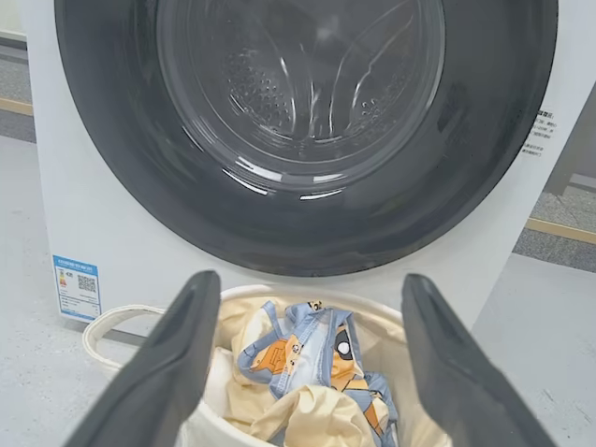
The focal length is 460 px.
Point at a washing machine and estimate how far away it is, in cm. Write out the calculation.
Pixel: (316, 70)
Edge pixels: (35, 117), (576, 117)
Span in pixels = 576 − 35 = 541 px
True span ≈ 62.0 cm
Depth = focal length × true span ÷ span in pixels = 460 × 62.0 ÷ 541 = 52.7 cm
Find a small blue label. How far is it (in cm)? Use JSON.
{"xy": [79, 296], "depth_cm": 69.0}
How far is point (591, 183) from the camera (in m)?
1.568
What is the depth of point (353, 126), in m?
0.527
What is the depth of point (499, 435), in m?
0.065
